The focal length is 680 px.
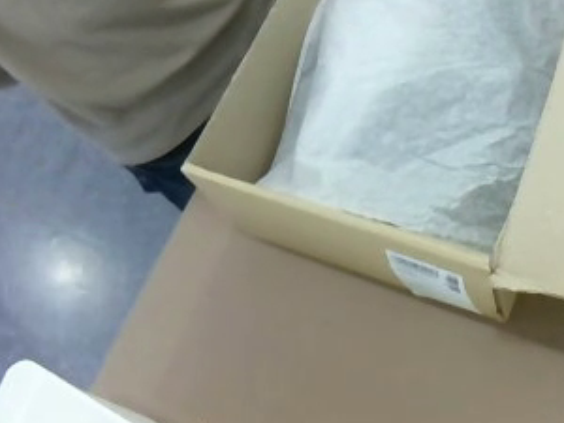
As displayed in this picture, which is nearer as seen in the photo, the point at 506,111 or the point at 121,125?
the point at 506,111

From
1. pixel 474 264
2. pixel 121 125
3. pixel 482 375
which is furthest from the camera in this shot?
pixel 121 125

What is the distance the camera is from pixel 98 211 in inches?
72.71

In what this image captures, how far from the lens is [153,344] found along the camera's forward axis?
53.7 cm

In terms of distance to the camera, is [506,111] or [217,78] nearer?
[506,111]

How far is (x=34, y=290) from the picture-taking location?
1817mm

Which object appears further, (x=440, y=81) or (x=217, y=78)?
(x=217, y=78)

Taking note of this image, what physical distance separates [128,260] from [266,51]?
4.375ft

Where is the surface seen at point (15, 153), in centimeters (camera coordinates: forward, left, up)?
(207.4, 85.5, 18.2)

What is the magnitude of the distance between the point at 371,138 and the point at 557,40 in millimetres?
153

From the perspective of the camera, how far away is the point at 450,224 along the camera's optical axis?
0.423 m

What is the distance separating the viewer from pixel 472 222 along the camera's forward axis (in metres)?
0.420

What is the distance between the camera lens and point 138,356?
0.538 meters

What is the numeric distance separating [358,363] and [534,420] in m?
0.130

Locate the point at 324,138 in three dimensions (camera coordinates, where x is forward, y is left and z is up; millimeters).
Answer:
(452, -28, 49)

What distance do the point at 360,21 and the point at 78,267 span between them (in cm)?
147.5

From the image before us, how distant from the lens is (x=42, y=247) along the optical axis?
1873mm

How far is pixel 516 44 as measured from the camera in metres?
0.439

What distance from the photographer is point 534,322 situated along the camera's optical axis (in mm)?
438

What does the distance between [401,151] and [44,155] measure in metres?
1.781

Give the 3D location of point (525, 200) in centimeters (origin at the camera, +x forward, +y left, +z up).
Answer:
(36.0, -13.4, 0.6)

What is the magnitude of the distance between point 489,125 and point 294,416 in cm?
24.4

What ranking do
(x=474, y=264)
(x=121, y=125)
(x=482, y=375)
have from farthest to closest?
(x=121, y=125) → (x=482, y=375) → (x=474, y=264)
